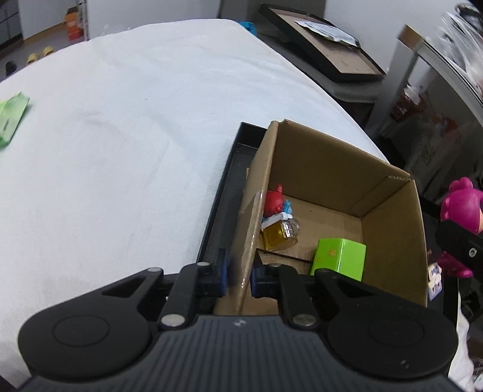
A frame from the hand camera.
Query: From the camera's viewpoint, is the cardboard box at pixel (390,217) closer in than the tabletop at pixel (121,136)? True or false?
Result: True
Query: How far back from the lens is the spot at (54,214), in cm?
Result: 17.2 cm
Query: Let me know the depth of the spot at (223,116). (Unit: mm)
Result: 279 mm
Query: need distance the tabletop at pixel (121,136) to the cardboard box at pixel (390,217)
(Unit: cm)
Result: 30.7 cm
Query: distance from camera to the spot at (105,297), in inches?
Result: 2.5 in
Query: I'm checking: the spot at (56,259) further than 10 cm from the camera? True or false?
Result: True
